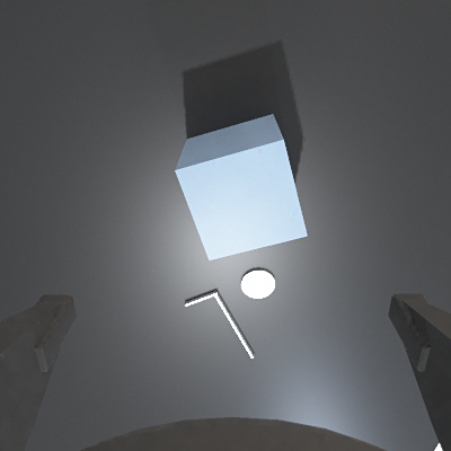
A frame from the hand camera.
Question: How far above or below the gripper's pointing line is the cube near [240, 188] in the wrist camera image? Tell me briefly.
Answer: Go 0.9 centimeters up.

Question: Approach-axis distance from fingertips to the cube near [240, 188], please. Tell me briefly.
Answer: I'd say 7.2 centimeters.

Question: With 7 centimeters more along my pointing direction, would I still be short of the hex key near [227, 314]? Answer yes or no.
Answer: yes

